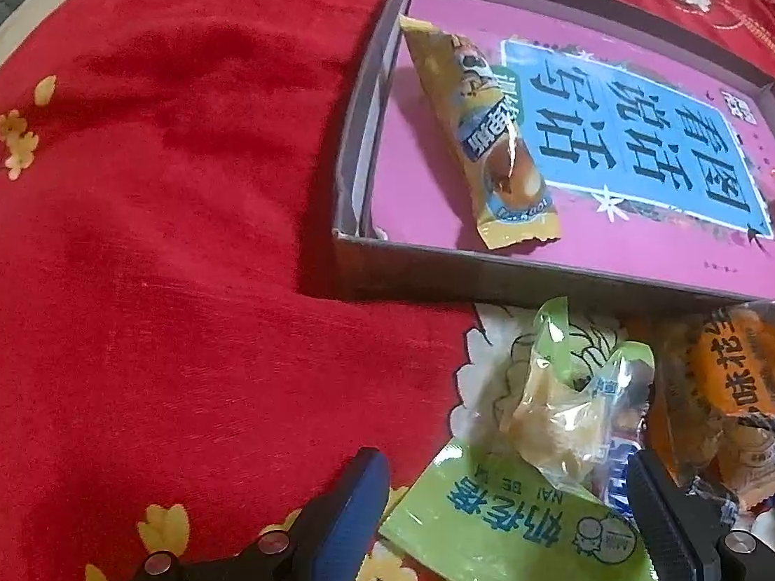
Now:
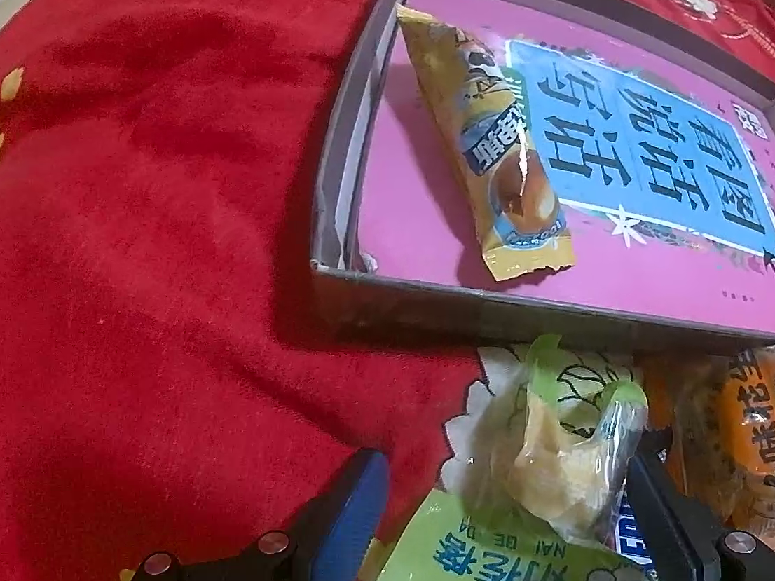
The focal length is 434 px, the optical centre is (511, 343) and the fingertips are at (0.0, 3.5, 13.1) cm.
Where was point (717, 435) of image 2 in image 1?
[694, 382]
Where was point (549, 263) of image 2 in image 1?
[536, 235]
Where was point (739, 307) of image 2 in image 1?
[721, 276]
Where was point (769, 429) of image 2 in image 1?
[742, 376]
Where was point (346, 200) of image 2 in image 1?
[361, 183]
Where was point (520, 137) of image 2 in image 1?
[509, 128]
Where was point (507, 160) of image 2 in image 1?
[497, 147]
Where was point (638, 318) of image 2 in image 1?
[621, 278]
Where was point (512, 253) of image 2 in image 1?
[503, 226]
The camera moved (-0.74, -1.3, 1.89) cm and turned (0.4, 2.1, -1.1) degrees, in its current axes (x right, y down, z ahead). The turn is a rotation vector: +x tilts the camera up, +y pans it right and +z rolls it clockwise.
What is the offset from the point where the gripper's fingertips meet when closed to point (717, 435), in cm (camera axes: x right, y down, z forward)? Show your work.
Same point in image 1: (694, 382)
Lens distortion: too large to triangulate
Depth by eye ~ 12.6 cm
Right of the camera ~ 6.6 cm
Down from the camera ~ 3.0 cm
From the fingertips = (right, down, depth) - fingertips = (6.6, 3.0, 12.6) - (0.0, 3.5, 13.1) = (6.6, -0.5, -0.5) cm
Between the fingers? no
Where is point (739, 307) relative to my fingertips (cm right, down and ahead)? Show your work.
Same point in image 1: (721, 276)
Lens distortion: too large to triangulate
Depth by eye ~ 17.9 cm
Right of the camera ~ 10.5 cm
Down from the camera ~ -1.6 cm
From the fingertips = (right, down, depth) - fingertips = (10.5, -1.6, 17.9) - (0.0, 3.5, 13.1) = (10.5, -5.1, 4.8) cm
Between the fingers? no
